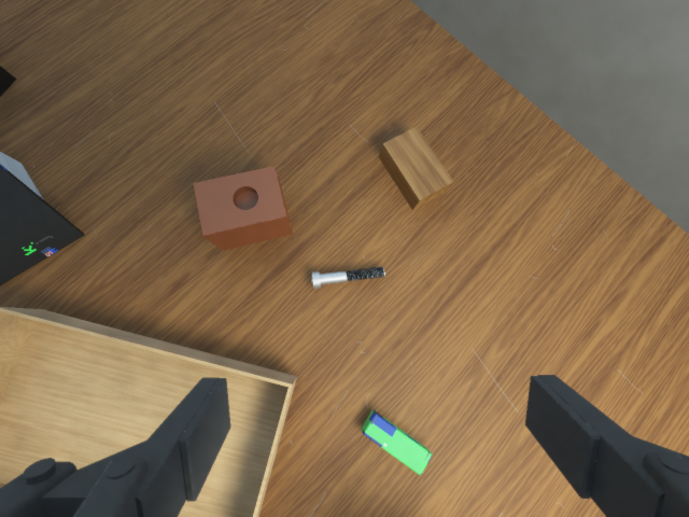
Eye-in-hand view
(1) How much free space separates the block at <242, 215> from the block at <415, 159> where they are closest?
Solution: 9.7 centimetres.
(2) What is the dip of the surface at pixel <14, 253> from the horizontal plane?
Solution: 51°.
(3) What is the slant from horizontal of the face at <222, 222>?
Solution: 0°.
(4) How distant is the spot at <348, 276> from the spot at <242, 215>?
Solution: 9.9 centimetres.
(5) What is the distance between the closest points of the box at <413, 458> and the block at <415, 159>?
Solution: 17.7 centimetres.
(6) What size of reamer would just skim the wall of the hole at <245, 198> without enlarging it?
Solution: 1.9 centimetres.
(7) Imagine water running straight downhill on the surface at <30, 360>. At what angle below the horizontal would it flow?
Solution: 0°.
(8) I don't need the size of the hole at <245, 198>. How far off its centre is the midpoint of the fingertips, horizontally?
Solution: 14.0 centimetres.
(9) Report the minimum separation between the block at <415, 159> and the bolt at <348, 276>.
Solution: 6.3 centimetres.
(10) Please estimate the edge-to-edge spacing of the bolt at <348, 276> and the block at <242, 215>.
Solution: 3.9 centimetres.
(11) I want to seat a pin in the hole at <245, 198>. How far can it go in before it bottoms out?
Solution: 0.9 centimetres.
